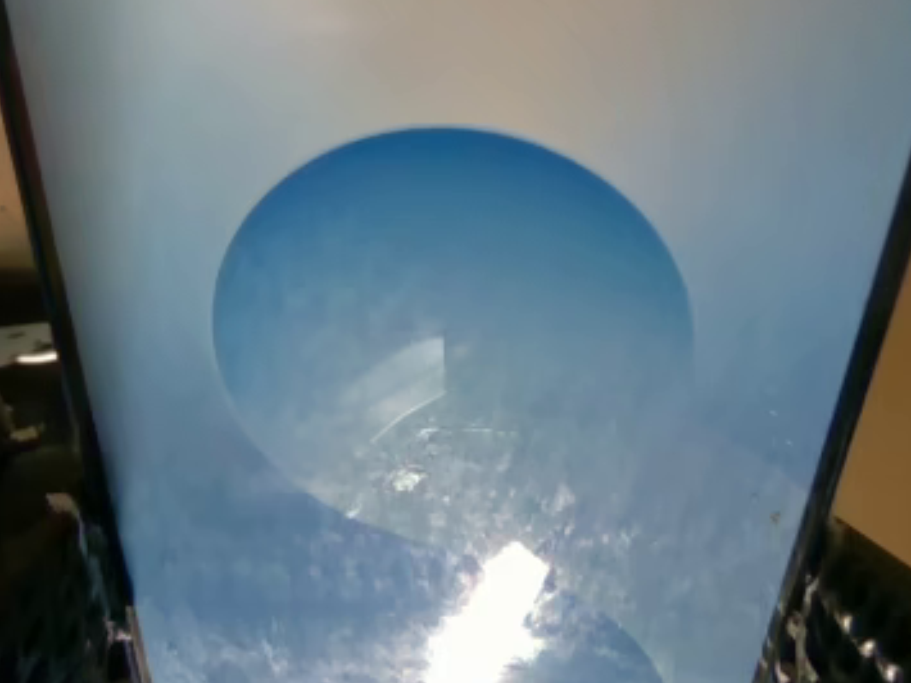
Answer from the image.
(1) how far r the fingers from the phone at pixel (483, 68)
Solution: 57 mm
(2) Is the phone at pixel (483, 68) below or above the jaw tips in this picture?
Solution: above
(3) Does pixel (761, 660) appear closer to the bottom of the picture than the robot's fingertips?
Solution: yes
